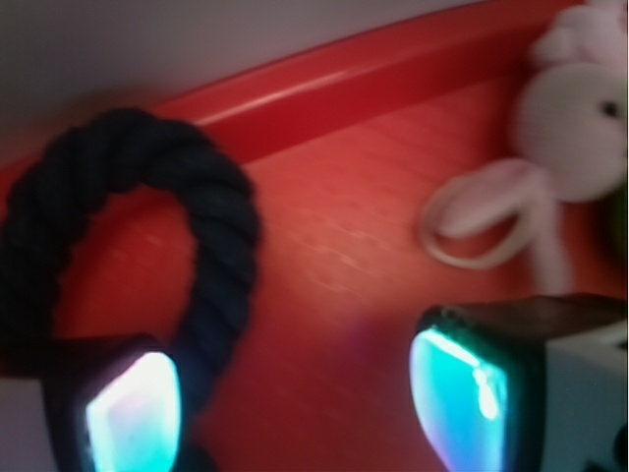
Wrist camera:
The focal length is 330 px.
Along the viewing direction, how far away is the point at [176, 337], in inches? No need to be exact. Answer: Estimated at 3 inches.
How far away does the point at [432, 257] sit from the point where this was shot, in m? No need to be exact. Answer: Depth: 0.09 meters.
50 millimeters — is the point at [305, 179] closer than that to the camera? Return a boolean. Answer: false
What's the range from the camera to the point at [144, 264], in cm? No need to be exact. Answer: 9 centimeters, roughly.
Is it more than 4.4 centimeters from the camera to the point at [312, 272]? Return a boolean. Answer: true
